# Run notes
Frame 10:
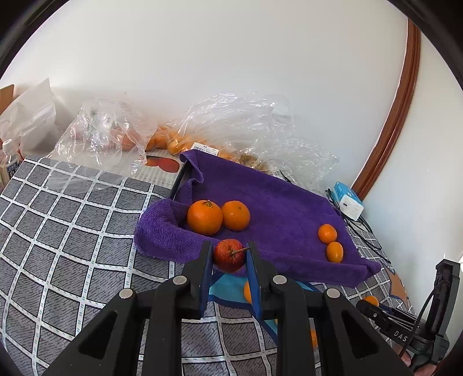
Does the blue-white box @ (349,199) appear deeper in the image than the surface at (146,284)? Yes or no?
yes
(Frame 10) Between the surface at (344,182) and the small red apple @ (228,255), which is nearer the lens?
the small red apple @ (228,255)
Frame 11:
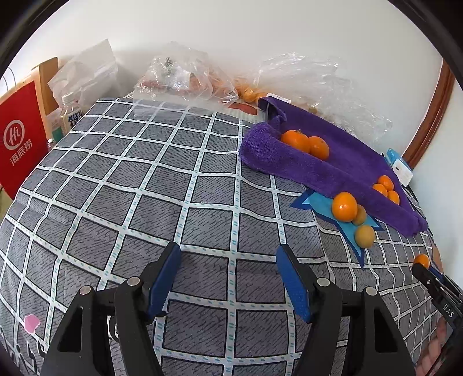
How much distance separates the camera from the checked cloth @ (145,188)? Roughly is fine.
144mm
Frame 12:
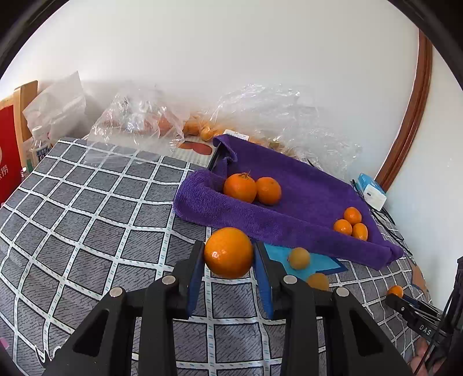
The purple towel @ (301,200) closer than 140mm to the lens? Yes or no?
no
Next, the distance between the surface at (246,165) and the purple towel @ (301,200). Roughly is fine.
119mm
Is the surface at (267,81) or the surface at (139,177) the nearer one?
the surface at (139,177)
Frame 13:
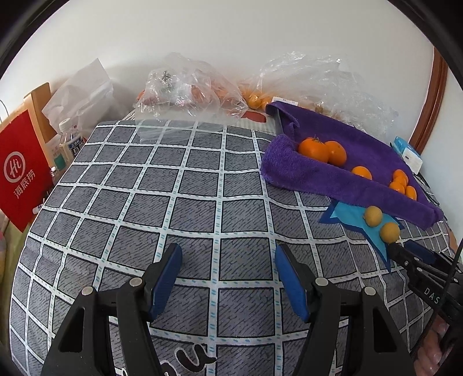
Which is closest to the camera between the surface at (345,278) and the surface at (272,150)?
the surface at (345,278)
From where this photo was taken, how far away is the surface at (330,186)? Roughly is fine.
175mm
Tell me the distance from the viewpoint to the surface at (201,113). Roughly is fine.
249mm
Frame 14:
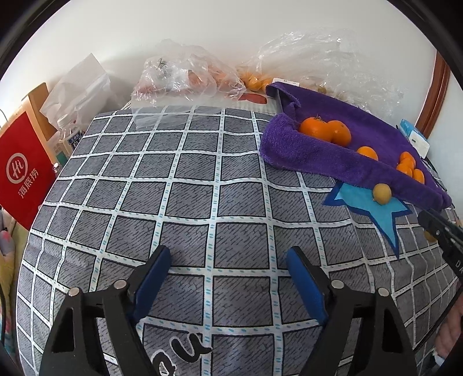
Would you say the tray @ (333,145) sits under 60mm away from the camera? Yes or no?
no
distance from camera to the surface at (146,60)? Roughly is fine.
242mm
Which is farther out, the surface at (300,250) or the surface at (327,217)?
the surface at (327,217)
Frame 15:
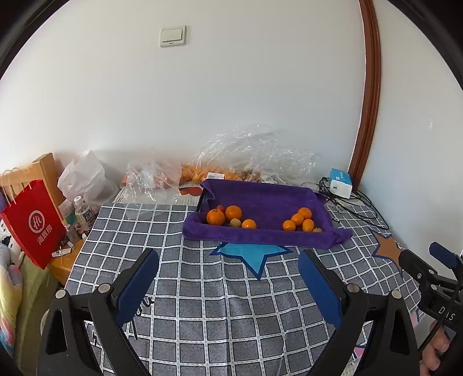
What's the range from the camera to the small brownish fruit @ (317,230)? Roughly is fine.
394mm
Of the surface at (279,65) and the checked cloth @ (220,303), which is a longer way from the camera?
the surface at (279,65)
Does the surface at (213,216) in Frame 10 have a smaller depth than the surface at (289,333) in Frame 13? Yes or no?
no
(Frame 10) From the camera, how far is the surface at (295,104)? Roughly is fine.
421mm
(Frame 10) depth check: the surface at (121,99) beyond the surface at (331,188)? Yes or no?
no
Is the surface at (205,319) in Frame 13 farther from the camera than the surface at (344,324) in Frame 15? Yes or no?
yes
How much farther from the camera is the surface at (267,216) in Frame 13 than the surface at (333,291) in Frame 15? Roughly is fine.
87mm
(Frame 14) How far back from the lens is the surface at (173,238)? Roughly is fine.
122mm
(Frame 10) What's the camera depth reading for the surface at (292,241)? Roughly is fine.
263mm
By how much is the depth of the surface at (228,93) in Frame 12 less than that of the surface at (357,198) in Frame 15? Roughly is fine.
224mm
